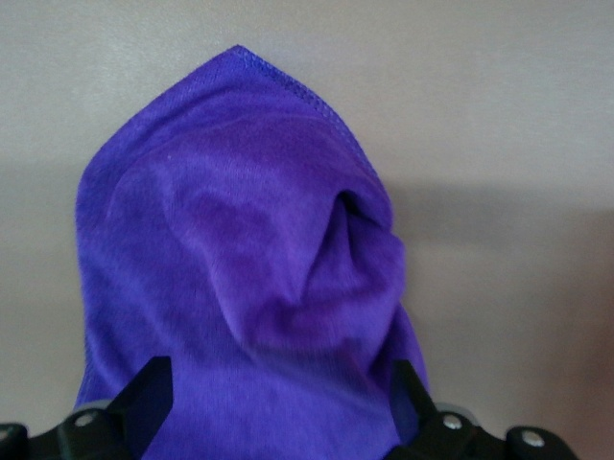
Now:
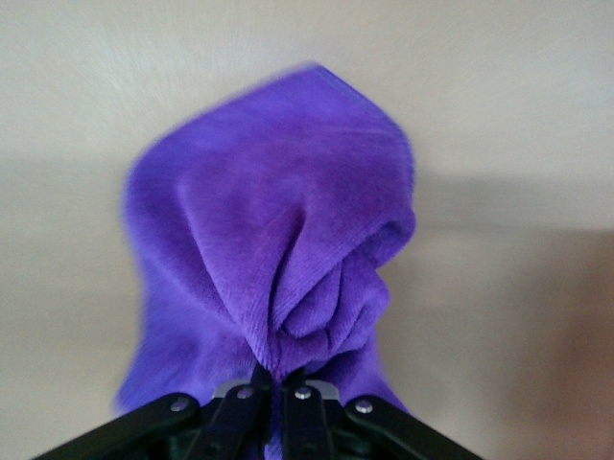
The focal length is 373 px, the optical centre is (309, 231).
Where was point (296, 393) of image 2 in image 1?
on the gripper
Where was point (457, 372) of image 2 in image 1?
[483, 368]
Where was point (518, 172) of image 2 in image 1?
[553, 145]
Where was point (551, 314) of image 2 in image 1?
[588, 305]
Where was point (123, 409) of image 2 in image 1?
hidden
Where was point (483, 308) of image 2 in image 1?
[512, 297]
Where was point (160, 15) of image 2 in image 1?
out of view
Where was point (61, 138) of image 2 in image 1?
[56, 108]
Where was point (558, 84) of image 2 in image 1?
[601, 46]
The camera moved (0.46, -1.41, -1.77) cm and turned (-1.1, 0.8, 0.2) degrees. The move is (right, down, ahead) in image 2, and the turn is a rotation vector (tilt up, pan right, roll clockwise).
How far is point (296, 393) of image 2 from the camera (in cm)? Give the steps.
Same point in image 1: it moves with the camera, so can't triangulate
Estimated depth ≈ 11.7 cm
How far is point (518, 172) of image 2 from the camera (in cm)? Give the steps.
Same point in image 1: (553, 145)
Lens distortion: small
With the camera's turn undone = (553, 145) rotated by (1.1, -0.8, -0.2) degrees = (546, 137)
Disparity in y = 137 - 172 = -35 px
Pixels from centre = 137 - 231 = -94 px
Depth = (focal length * move down - pixels from centre * move ahead) / disparity = (373 * (-1.41) - (-94) * (-1.77)) / (-35) = (-525.93 - 166.38) / (-35) = -692.31 / (-35) = 19.8 cm
